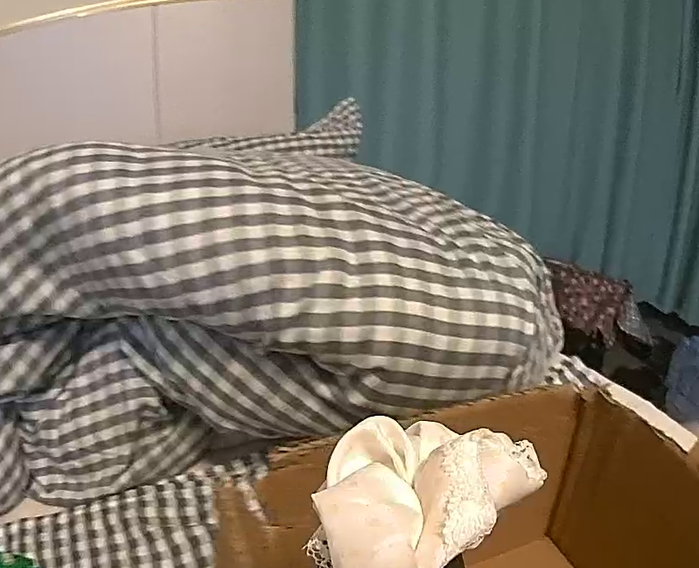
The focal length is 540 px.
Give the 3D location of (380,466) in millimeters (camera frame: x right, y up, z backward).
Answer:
(7, -39, -110)

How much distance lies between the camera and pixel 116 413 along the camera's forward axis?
446mm

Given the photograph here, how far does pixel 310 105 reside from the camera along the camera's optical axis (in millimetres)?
1392

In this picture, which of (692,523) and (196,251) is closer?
(692,523)

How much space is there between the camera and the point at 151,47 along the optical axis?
113.9 cm

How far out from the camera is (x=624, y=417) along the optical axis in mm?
306

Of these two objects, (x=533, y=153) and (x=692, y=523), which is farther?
(x=533, y=153)

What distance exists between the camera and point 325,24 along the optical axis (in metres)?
1.322

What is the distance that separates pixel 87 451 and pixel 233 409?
0.172 metres

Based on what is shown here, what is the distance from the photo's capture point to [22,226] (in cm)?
36.0

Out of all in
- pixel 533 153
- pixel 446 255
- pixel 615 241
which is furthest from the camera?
pixel 615 241

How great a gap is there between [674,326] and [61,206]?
91.39 inches

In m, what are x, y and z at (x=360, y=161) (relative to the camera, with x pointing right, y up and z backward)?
(0.028, 0.350, -1.514)

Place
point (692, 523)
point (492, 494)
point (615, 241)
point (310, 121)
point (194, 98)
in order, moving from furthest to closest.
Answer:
point (615, 241) → point (310, 121) → point (194, 98) → point (692, 523) → point (492, 494)

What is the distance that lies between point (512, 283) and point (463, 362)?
3.31 inches

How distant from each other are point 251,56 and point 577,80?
1.122 meters

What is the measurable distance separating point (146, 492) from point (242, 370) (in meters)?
0.180

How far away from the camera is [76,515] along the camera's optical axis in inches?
16.94

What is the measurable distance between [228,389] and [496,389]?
19.9 centimetres

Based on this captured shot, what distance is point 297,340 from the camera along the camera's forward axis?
339mm

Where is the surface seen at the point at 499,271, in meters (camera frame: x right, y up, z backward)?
(0.113, 0.012, -0.401)

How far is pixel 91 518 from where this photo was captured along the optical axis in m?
0.427

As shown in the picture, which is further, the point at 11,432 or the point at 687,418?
the point at 687,418
